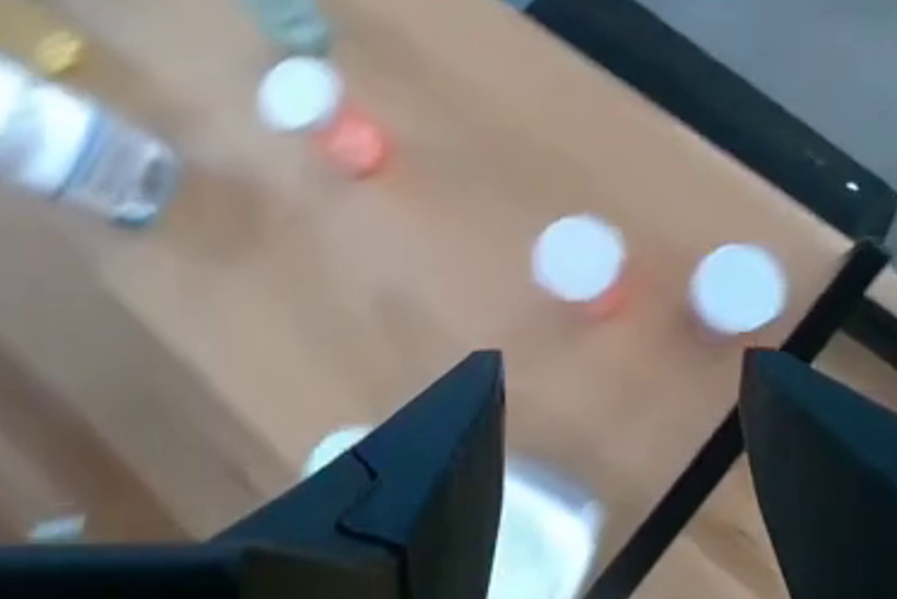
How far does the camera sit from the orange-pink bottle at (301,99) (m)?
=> Somewhere near 0.269m.
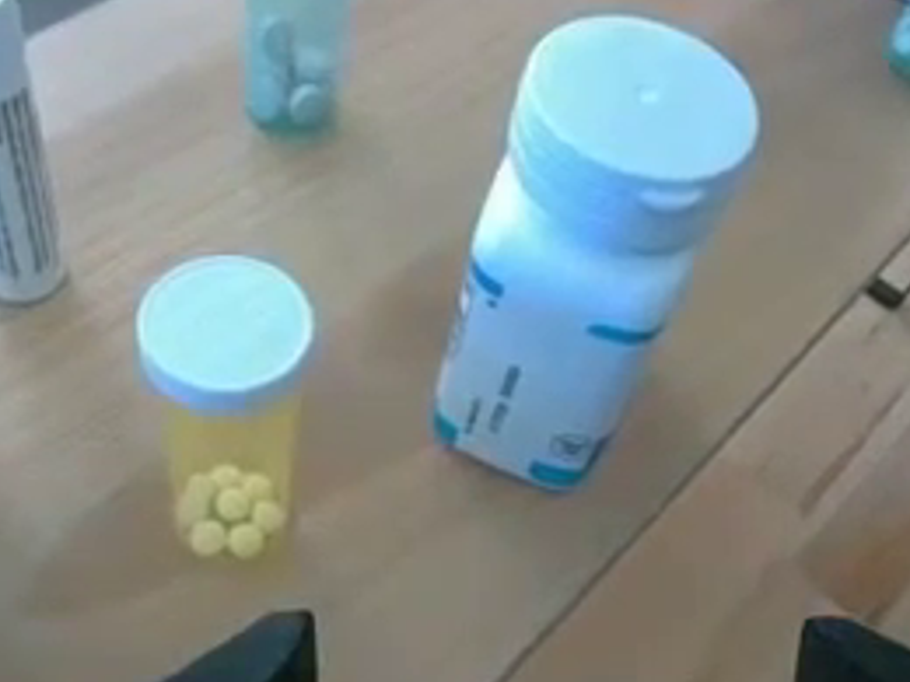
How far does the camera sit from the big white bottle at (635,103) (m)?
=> Somewhere near 0.178m.
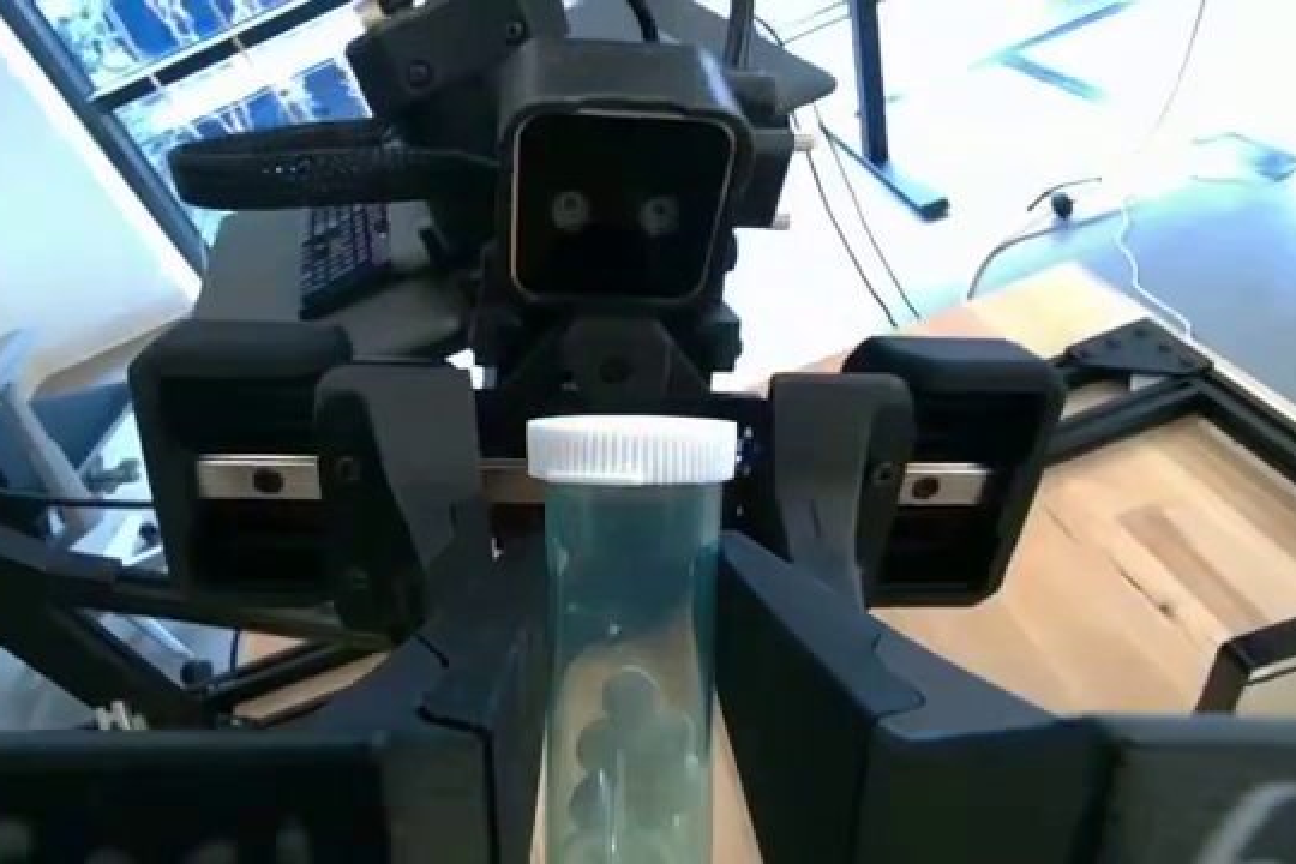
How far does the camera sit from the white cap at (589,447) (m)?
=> Somewhere near 0.090m.
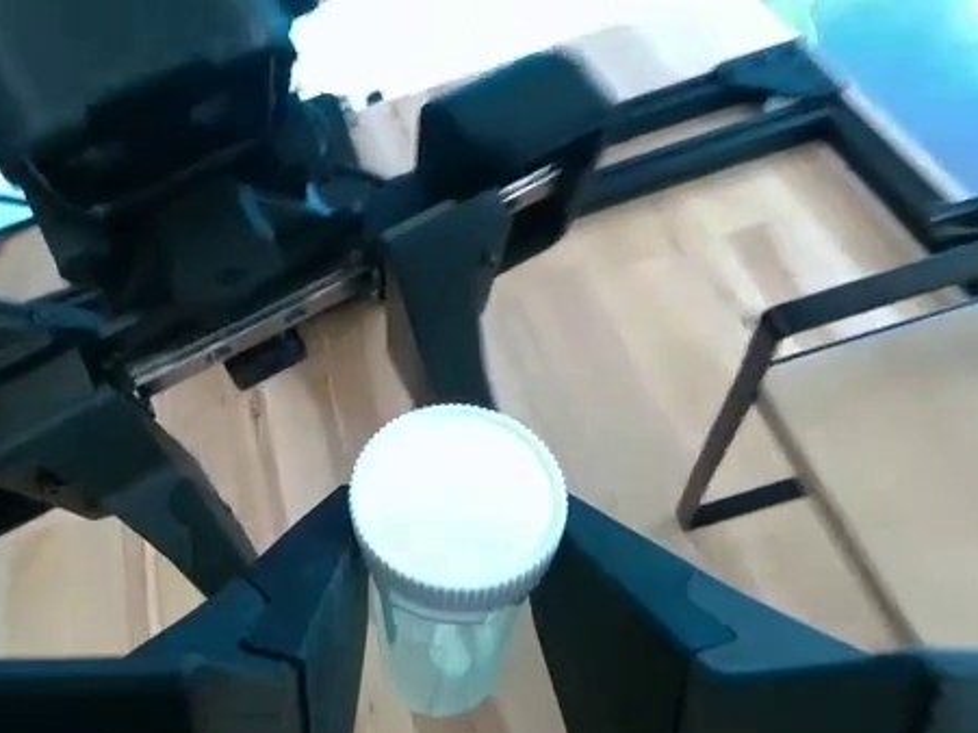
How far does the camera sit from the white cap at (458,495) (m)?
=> Somewhere near 0.086m.
